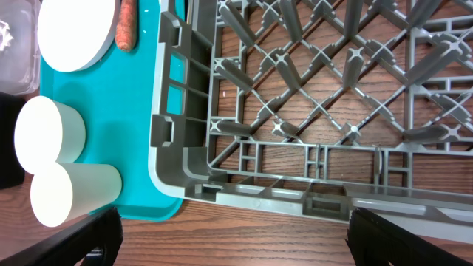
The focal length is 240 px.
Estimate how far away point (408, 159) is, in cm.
21.4
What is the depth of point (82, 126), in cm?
37.7
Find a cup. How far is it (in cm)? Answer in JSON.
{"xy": [70, 193], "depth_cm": 27.3}
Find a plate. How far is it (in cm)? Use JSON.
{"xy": [77, 33], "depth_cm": 40.4}
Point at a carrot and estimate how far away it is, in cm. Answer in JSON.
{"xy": [127, 26], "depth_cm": 33.6}
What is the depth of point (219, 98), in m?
0.30
